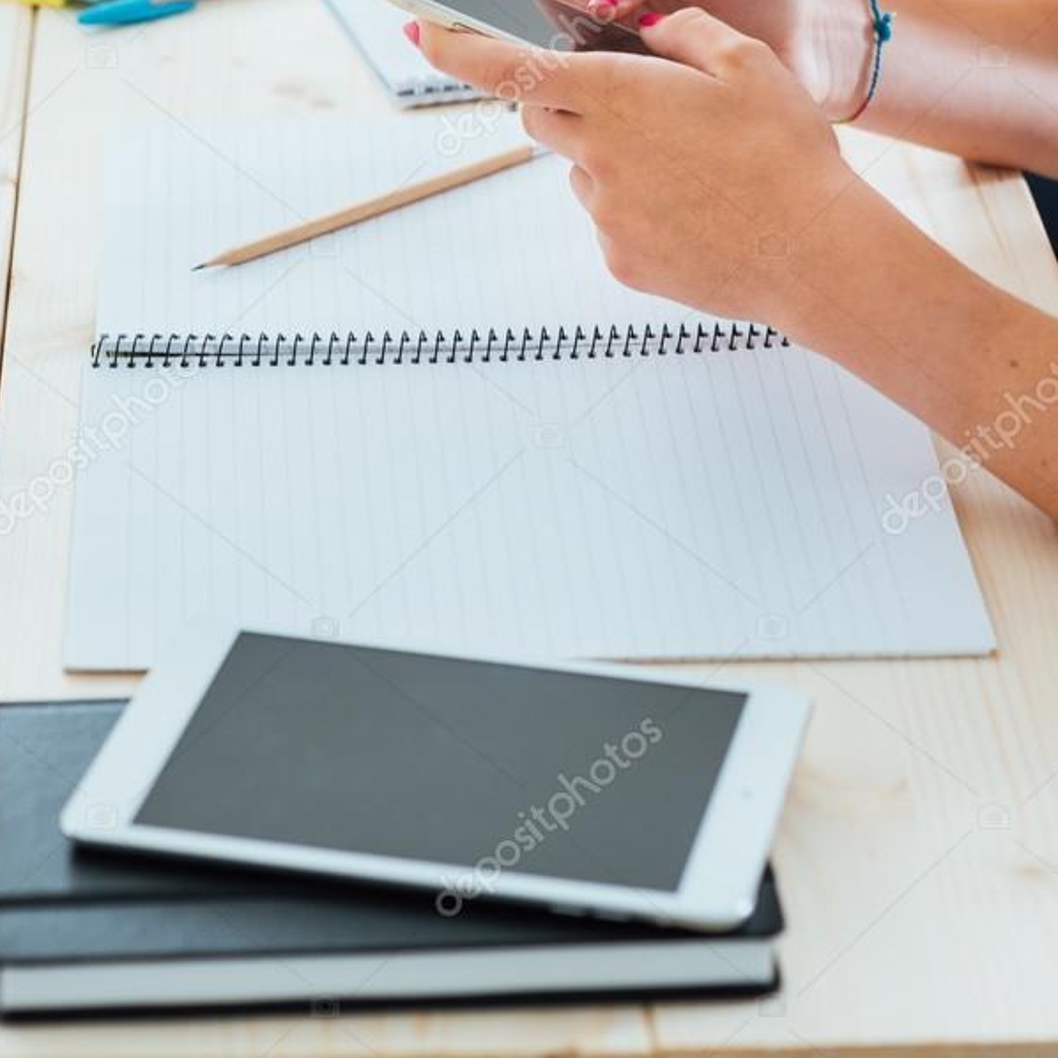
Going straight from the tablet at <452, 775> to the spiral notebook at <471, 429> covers 17 cm.
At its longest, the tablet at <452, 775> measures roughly 20 cm.
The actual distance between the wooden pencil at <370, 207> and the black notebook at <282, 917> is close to 35 cm.
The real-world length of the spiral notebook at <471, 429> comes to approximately 30 cm.
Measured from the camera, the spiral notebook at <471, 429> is 109 cm away.
